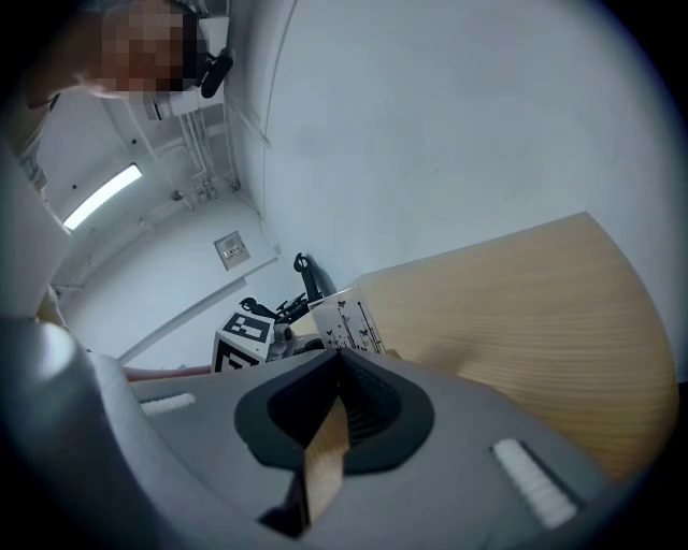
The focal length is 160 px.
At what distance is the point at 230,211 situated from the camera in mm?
2510

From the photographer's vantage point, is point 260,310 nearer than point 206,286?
Yes

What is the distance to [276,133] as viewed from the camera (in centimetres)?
95.5

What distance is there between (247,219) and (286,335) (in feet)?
9.951

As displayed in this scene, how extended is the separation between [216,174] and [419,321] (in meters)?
3.247

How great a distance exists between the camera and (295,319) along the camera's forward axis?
53.28 inches

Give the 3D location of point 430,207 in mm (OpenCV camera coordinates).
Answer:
(305, -210, 490)

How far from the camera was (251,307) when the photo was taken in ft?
5.951

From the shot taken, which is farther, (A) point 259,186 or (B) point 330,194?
(A) point 259,186

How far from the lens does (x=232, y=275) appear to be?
241.9cm

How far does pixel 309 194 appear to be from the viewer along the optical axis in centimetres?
106.5

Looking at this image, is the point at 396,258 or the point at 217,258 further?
the point at 217,258

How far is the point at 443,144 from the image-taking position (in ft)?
1.141

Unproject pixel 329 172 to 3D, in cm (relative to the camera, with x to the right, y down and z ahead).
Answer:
(-5.5, -51.7, 78.8)

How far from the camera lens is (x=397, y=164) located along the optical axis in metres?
0.499

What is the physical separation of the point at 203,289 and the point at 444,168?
3.159 meters

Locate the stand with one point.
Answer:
(345, 320)

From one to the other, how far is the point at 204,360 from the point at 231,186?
10.025 ft
